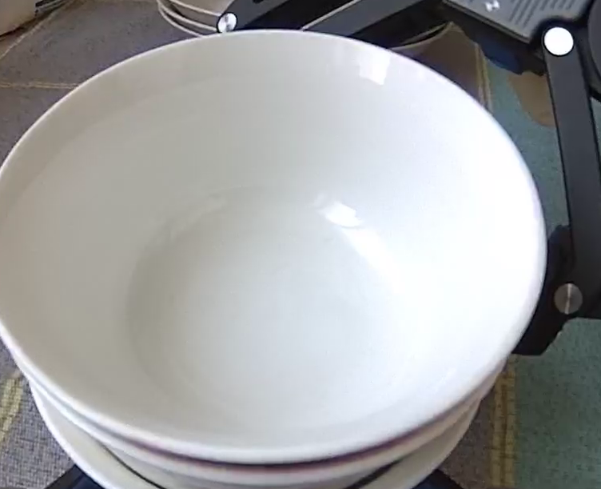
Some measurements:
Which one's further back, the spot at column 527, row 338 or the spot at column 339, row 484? The spot at column 527, row 338.
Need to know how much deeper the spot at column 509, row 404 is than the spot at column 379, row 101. 4.5 cm.
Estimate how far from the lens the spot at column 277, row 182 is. 15.1 cm.
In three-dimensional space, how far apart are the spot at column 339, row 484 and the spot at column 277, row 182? 8.0 cm.
